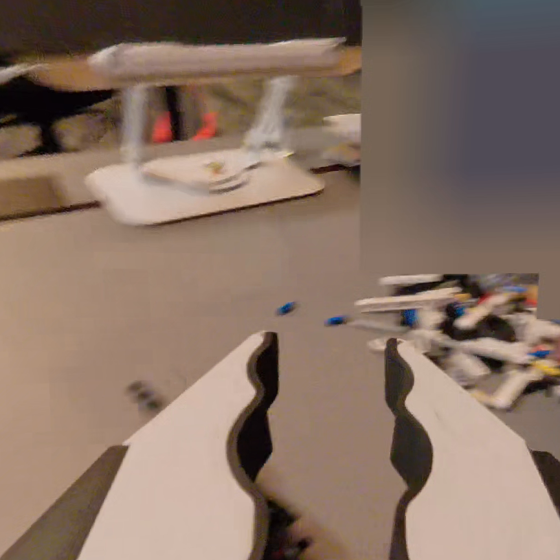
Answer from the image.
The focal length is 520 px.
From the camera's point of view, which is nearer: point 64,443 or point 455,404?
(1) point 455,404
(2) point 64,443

(1) point 455,404

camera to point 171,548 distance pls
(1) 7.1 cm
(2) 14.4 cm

(1) 7.1 cm

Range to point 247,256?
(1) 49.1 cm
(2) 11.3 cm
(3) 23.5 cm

(1) 49.1 cm

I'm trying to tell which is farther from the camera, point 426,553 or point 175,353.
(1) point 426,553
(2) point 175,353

(2) point 175,353

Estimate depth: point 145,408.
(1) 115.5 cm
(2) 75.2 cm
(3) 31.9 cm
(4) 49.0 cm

(3) 31.9 cm

